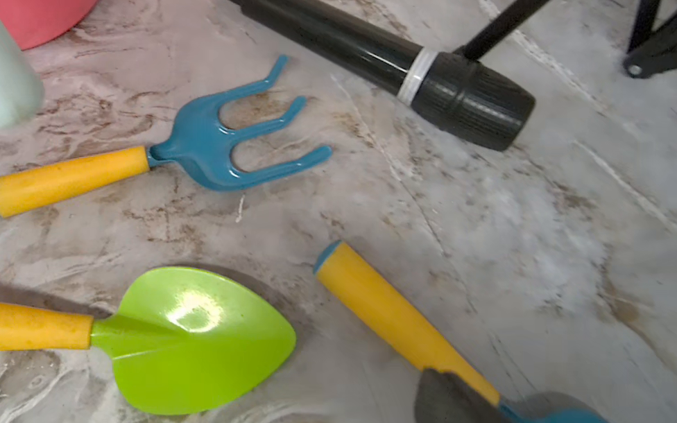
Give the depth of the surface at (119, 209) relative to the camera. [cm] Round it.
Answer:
28 centimetres
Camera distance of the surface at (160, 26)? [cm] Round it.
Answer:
34 centimetres
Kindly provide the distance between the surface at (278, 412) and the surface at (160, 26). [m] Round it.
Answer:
0.27 metres
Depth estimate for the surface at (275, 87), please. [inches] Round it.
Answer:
13 inches
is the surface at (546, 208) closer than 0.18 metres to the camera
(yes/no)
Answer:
No
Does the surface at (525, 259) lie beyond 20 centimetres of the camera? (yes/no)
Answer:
Yes
